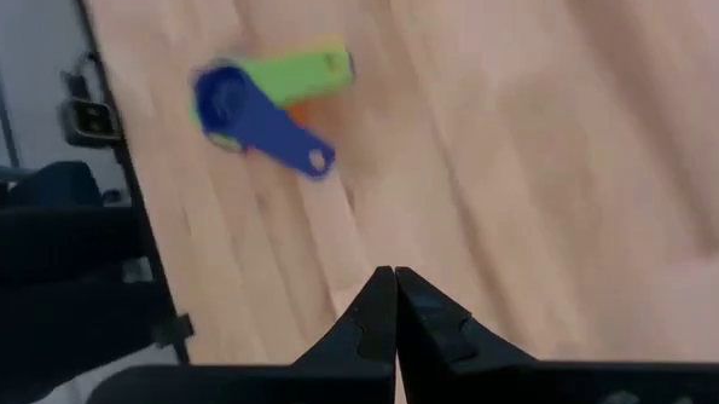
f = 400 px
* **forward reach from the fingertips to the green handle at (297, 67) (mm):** 207
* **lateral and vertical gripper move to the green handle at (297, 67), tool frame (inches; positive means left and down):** [+2.2, -2.2]
